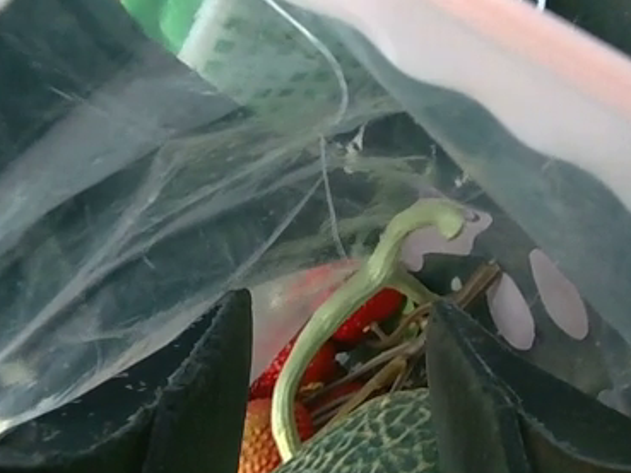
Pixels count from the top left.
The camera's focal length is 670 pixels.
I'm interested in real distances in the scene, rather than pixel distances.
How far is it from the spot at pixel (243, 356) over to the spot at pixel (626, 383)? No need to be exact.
The straight-line distance between the spot at pixel (243, 356) and the spot at pixel (626, 383) is 0.12 meters.

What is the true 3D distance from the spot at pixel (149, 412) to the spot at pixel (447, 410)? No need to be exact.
The real-world distance between the spot at pixel (149, 412) and the spot at pixel (447, 410) is approximately 0.06 meters.

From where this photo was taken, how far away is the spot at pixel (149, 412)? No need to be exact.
The photo places the spot at pixel (149, 412) at a depth of 0.08 meters.

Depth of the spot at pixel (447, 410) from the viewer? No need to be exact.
The distance from the camera to the spot at pixel (447, 410) is 0.12 meters.

